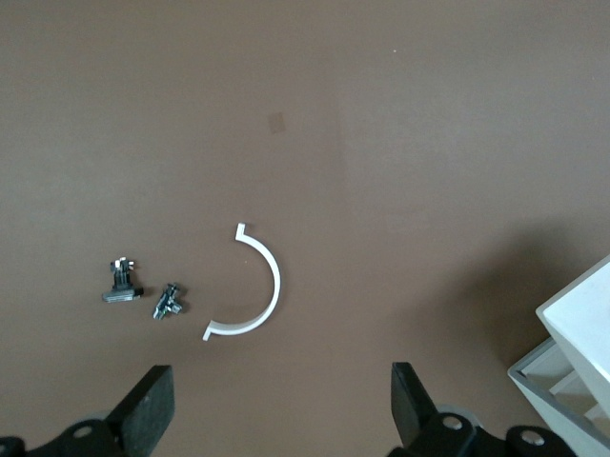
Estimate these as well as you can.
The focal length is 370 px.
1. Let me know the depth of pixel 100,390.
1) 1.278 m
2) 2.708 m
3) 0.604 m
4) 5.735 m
3
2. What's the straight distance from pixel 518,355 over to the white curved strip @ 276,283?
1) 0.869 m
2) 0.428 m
2
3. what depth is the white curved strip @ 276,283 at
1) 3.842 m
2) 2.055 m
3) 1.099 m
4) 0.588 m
4
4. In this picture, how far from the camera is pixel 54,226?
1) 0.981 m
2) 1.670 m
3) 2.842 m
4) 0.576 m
4
